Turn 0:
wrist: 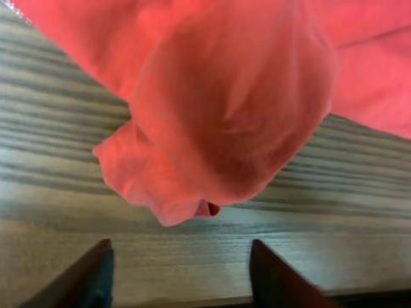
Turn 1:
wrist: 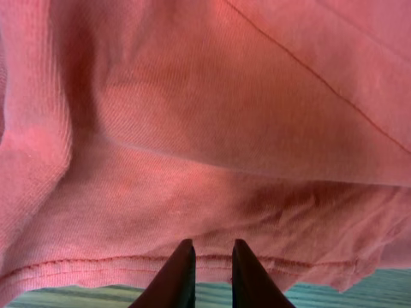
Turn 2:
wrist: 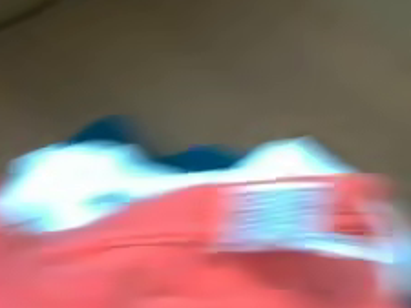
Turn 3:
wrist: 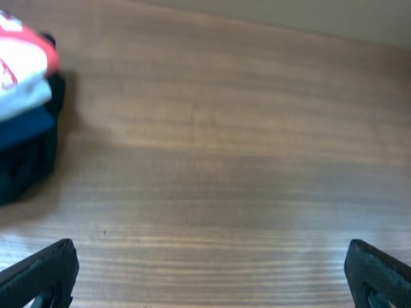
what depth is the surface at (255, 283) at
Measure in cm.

34.8

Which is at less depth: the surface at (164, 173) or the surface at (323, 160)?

surface at (164, 173)

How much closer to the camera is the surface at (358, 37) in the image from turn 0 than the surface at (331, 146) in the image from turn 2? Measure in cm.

27.5

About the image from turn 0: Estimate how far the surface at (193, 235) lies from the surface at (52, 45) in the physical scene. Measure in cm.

16.5

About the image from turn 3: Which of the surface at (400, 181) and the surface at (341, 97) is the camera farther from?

surface at (341, 97)

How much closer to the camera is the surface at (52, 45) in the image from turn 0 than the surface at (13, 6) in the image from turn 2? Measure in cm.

35.1

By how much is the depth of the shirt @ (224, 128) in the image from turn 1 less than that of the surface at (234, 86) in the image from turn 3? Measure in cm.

42.3

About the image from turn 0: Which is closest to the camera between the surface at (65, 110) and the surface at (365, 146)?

surface at (65, 110)

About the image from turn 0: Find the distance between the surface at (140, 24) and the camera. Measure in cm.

15.3

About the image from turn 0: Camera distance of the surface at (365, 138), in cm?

24.3

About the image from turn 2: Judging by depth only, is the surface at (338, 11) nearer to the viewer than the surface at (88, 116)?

No.

